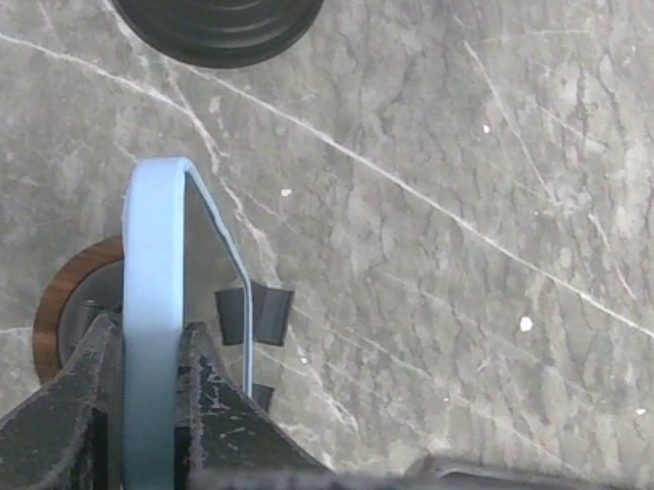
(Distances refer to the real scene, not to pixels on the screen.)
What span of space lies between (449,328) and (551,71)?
0.146 meters

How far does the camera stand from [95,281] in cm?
29.0

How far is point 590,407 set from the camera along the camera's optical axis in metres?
0.358

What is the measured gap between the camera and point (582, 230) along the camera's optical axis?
373 mm

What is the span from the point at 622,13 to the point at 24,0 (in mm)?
309

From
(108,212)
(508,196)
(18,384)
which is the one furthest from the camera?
(508,196)

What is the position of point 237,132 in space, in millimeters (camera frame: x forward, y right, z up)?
(333, -44, 54)

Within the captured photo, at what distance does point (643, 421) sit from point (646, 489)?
0.031 m

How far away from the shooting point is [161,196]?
13.9cm

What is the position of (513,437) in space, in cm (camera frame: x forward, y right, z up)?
(34.4, 8.5, -9.0)

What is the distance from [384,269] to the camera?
34.1cm

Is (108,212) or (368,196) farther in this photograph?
(368,196)

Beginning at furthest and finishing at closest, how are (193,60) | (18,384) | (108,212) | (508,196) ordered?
(508,196) > (193,60) > (108,212) > (18,384)

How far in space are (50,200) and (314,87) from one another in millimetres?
139

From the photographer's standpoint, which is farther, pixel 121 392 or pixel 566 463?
pixel 566 463

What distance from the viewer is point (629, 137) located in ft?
1.278

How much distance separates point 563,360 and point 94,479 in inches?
12.70

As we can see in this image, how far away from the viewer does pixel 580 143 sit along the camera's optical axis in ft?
1.251

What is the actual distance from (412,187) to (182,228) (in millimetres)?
226

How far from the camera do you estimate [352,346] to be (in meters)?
0.331

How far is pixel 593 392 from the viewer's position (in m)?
0.359

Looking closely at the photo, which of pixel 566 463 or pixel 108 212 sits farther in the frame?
pixel 566 463

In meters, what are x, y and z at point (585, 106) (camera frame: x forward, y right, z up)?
(0.386, 0.129, 0.070)
